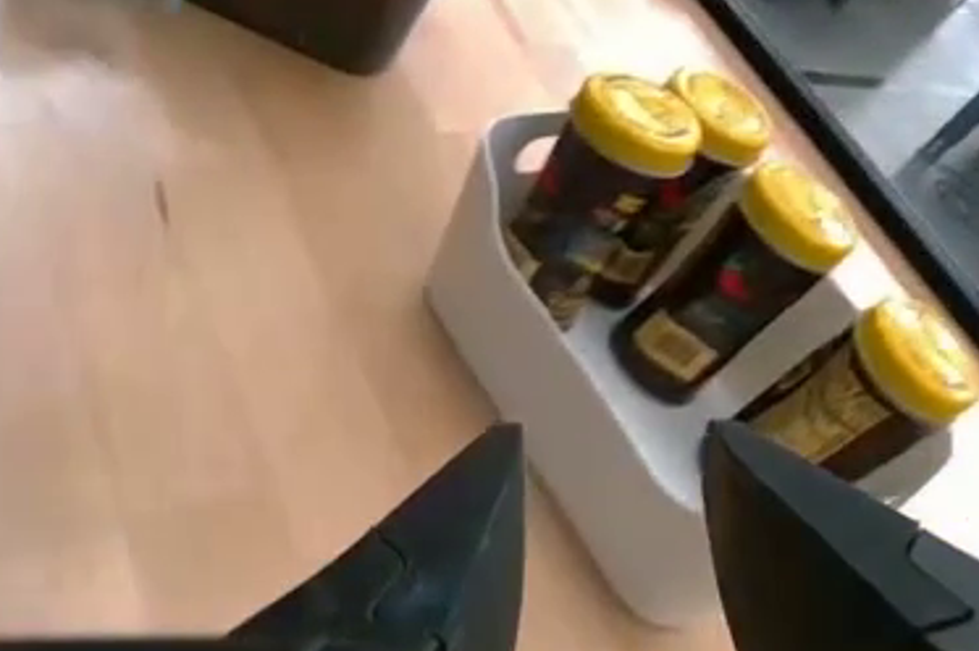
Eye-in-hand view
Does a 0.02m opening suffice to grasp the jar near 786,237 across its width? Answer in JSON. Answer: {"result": false}
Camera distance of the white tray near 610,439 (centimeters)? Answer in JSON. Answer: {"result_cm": 29.2}
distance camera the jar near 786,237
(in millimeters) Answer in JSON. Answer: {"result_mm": 314}
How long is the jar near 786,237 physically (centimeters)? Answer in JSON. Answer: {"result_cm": 11.1}
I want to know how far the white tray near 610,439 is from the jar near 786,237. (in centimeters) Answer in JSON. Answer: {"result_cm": 10.0}
